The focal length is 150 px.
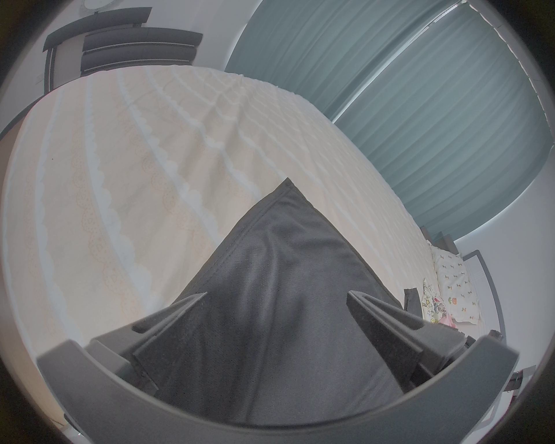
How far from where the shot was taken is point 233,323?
0.328 ft

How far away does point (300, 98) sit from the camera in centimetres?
82.6

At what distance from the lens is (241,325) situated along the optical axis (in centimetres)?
10.2

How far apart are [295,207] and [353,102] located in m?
1.448

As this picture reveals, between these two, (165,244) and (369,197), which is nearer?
(165,244)

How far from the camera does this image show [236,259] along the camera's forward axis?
0.128 meters

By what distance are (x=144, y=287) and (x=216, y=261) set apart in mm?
61

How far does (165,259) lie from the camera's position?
0.102 m

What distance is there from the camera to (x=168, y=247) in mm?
108

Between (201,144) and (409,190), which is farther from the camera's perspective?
(409,190)

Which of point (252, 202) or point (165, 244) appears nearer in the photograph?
point (165, 244)

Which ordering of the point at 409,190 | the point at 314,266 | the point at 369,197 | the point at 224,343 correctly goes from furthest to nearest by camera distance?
the point at 409,190 → the point at 369,197 → the point at 314,266 → the point at 224,343

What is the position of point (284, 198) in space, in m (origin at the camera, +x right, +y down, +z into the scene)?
(0.010, -0.033, 0.206)

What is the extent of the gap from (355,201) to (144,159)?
422 mm

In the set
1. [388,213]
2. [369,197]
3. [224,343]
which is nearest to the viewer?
[224,343]

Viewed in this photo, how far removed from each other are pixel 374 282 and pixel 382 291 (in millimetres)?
33

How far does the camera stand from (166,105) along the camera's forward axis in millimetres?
185

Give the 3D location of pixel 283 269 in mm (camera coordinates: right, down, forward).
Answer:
(6, 46, 145)

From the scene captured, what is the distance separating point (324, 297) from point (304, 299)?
0.030 m

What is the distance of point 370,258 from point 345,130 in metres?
1.372

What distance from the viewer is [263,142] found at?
0.264m

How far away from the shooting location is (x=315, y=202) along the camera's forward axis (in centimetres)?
25.1

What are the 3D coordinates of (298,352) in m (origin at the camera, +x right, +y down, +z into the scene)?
(0.021, 0.123, 0.113)
